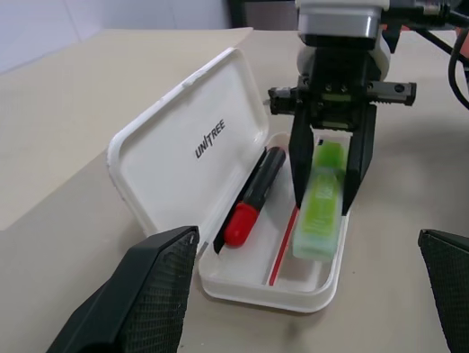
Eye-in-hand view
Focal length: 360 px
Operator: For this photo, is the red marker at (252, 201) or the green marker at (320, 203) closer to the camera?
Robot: the green marker
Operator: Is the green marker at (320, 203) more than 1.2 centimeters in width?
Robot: yes
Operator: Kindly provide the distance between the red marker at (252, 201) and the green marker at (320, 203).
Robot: 6.9 centimeters
